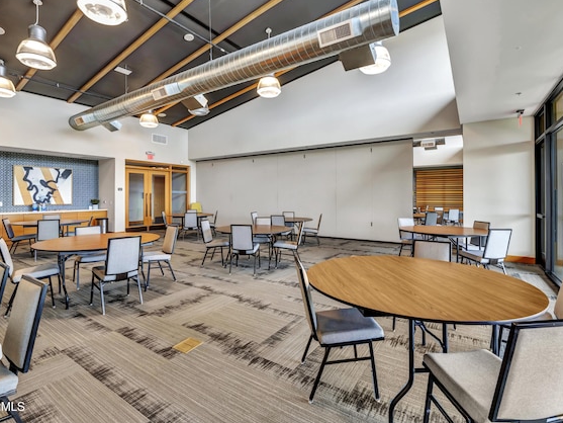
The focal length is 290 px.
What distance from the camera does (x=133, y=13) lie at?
5.02 metres

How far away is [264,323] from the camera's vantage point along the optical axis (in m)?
3.19

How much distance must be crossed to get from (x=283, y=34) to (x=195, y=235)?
290 inches

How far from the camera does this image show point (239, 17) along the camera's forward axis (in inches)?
216

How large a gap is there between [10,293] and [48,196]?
242 inches

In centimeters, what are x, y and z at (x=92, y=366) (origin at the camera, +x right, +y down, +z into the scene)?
(-153, 126, 236)

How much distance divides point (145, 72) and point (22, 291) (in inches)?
271

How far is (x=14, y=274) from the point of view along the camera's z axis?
3.35 metres

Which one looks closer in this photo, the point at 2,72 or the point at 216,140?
the point at 2,72

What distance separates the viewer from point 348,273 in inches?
85.3

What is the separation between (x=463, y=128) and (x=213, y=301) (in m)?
6.14

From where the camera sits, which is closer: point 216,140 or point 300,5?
point 300,5

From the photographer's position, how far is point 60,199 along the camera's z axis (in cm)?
916

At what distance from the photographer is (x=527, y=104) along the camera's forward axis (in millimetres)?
5089

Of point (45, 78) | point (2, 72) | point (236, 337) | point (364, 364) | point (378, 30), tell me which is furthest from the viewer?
point (45, 78)

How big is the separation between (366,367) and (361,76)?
736cm

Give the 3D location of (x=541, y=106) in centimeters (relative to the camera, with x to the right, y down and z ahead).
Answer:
(452, -182, 517)

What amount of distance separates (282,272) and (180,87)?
158 inches

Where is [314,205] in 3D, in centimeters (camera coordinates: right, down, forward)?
(106, -18, 939)

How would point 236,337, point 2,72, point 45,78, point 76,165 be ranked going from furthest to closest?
point 76,165 > point 45,78 > point 2,72 > point 236,337

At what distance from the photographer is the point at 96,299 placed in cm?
390

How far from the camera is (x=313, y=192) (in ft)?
30.9

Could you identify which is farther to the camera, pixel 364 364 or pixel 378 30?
pixel 378 30
